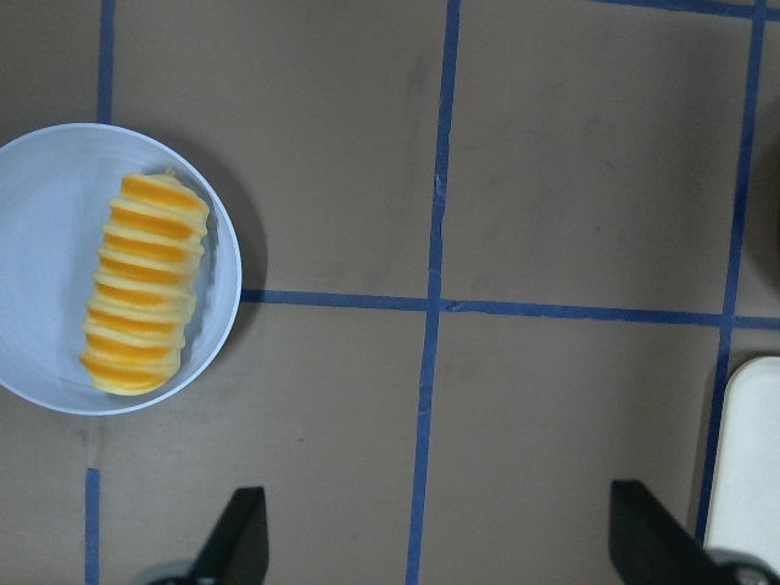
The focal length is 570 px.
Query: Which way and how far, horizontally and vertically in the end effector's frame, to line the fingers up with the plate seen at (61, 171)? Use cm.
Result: Go 24.7 cm to the left and 11.6 cm up.
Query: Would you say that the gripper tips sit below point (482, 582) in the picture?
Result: No.
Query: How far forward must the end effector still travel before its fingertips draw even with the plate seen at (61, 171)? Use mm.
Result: Approximately 253 mm.
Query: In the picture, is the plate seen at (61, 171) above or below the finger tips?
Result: In the picture, the plate seen at (61, 171) is above the finger tips.
